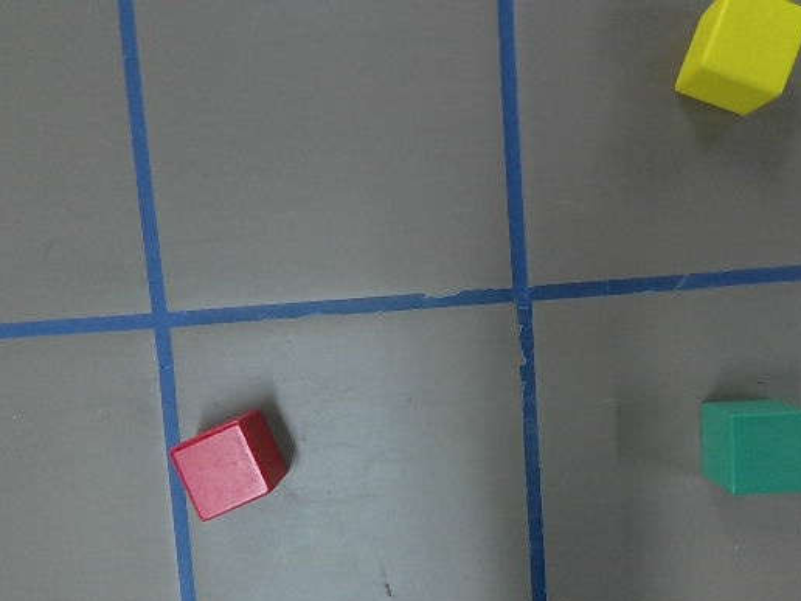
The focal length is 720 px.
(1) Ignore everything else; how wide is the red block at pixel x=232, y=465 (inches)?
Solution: Approximately 2.5 in.
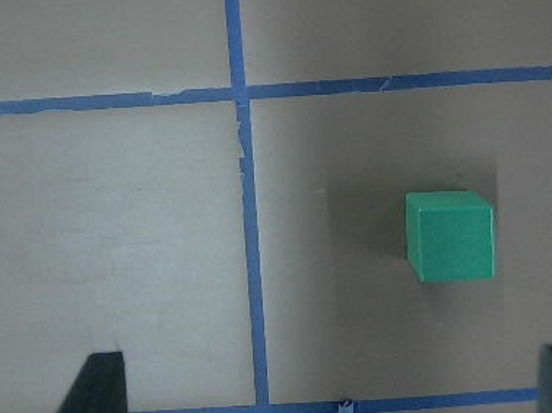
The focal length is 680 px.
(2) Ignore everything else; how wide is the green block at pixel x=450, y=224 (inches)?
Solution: Approximately 2.3 in.
